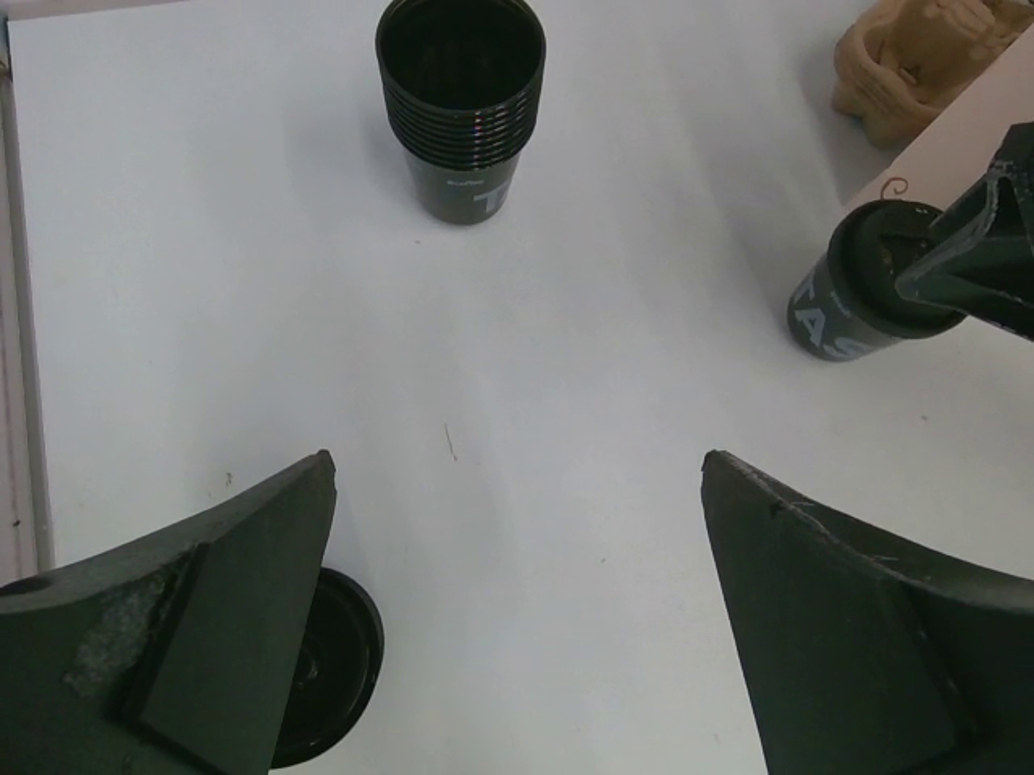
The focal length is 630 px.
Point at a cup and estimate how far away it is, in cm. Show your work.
Position in the image: (461, 63)
Edge pixels: (388, 112), (537, 112)
Size in pixels = 537 − 388 = 149 px
True size ≈ 8.1 cm
Distance = focal length × true size ÷ size in pixels = 630 × 8.1 ÷ 149 = 34.2 cm
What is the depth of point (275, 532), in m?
0.114
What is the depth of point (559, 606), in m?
0.392
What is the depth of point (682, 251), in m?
0.462
